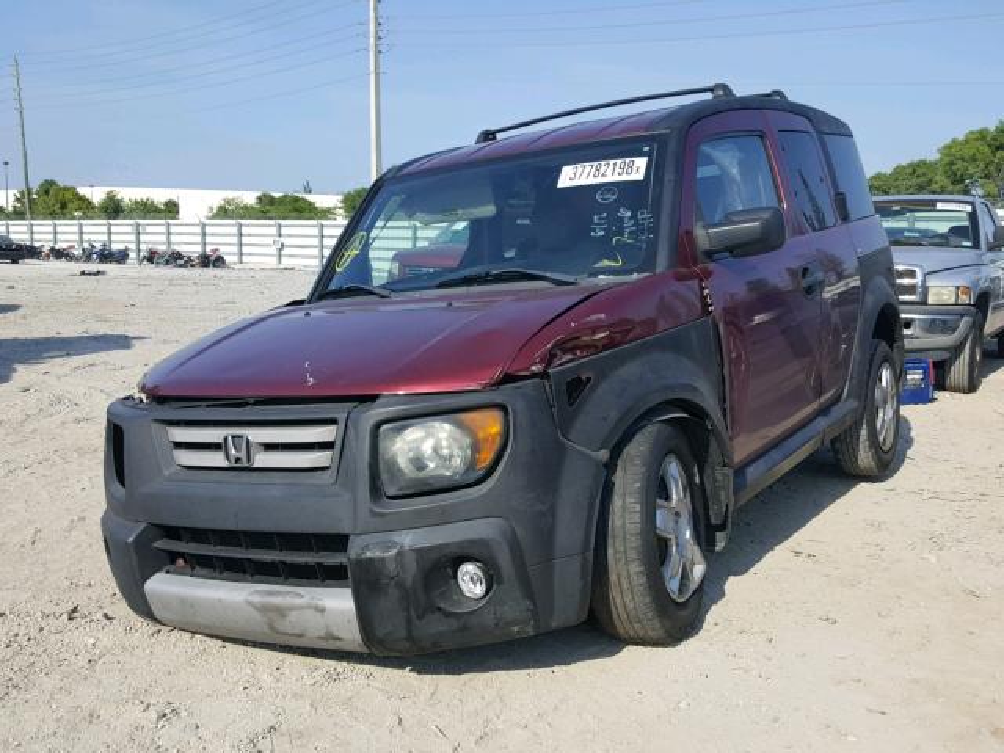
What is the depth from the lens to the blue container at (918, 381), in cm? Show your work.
Edges: (918, 358), (918, 404)
Actual span across the view ~ 39.0 cm
Apparent span = 404 - 358 = 46 px
Focal length ~ 1000 px
Depth = focal length * actual span / apparent span = 1000 * 39.0 / 46 = 847.8 cm
